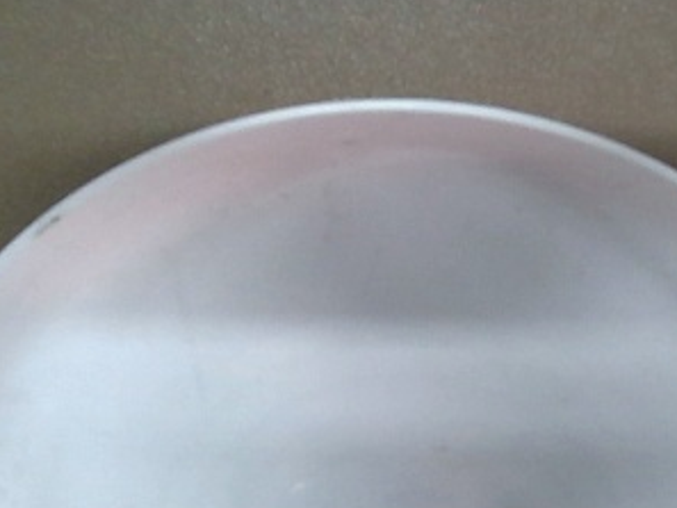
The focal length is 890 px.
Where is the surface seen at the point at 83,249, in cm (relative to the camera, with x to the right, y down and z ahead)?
(-4.0, 0.0, 14.8)

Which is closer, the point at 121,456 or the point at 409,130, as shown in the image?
the point at 409,130

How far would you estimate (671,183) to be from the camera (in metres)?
0.13

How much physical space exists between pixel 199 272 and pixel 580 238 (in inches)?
2.51

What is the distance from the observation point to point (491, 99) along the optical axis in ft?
0.49

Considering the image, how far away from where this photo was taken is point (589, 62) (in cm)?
14.5

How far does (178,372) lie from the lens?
158 mm

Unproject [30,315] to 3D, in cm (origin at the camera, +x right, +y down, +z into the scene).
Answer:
(-5.0, 1.1, 15.2)

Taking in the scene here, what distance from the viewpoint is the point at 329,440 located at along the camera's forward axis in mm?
158

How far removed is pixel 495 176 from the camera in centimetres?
14.2

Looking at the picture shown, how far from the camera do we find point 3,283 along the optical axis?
146mm

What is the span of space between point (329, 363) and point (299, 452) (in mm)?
18

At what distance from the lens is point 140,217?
148 millimetres

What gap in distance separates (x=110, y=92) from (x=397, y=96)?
0.158 ft

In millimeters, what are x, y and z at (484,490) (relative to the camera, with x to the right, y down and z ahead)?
(26, 43, 155)

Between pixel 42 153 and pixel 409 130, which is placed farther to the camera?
pixel 42 153

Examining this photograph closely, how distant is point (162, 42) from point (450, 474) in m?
0.09

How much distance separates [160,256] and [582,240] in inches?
2.74

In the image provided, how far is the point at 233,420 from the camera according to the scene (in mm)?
159
